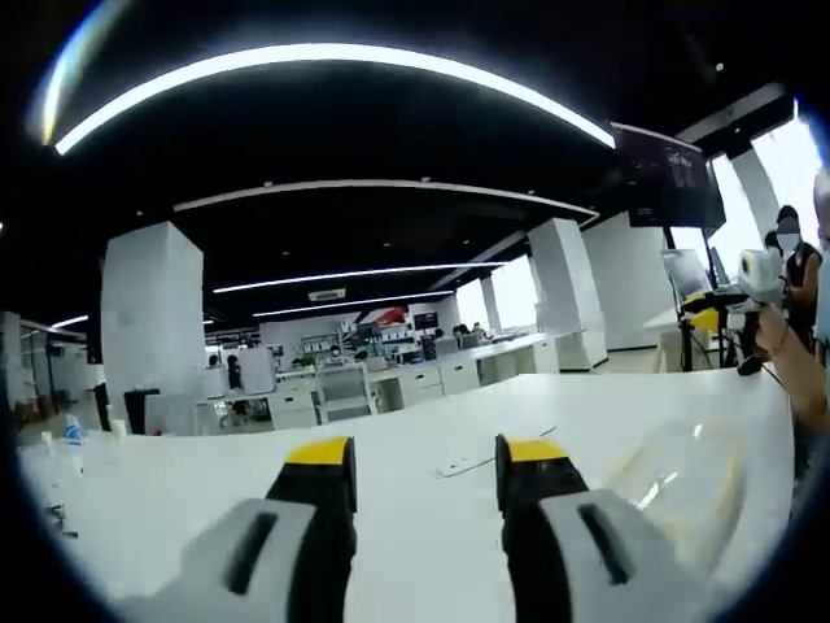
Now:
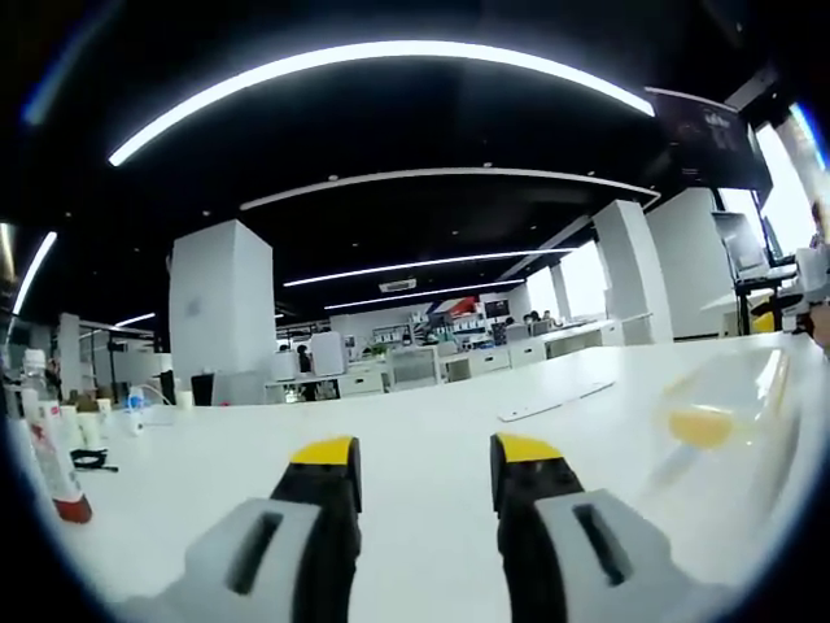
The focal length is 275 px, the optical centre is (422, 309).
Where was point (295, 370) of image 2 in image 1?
[224, 387]
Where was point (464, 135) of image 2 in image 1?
[407, 147]
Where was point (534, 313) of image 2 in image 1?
[464, 326]
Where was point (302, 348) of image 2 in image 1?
[232, 359]
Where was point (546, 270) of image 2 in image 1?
[477, 282]
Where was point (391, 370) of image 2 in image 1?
[320, 388]
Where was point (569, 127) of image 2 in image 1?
[516, 146]
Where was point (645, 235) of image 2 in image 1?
[580, 253]
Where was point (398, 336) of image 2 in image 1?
[327, 346]
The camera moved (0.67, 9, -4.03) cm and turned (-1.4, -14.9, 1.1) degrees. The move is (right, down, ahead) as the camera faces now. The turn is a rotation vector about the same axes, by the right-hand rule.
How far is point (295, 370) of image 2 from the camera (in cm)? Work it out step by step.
Same point in image 1: (224, 387)
Lens distortion: too large to triangulate
Depth ≈ 241.5 cm
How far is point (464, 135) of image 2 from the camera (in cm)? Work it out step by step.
Same point in image 1: (407, 147)
Lens distortion: too large to triangulate
Depth ≈ 224.3 cm
